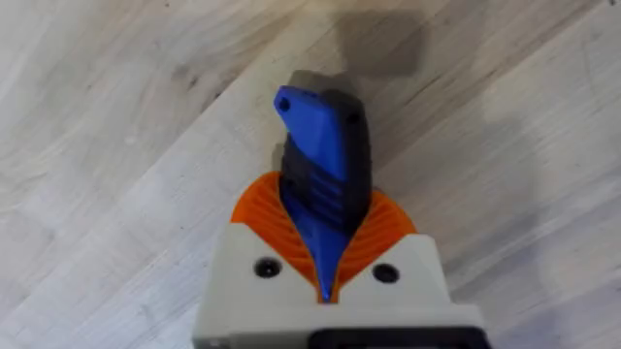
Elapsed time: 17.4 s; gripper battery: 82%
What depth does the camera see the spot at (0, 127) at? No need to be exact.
Approximately 23cm

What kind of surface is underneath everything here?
It is a pale surface with a wood-grain look.

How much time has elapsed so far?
The elapsed time is 17.4 s.

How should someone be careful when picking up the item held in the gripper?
Hold it by its thick body and keep fingers away from the ends, in case it has a blade.

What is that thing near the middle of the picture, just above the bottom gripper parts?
A blue and black handheld tool, possibly a utility knife

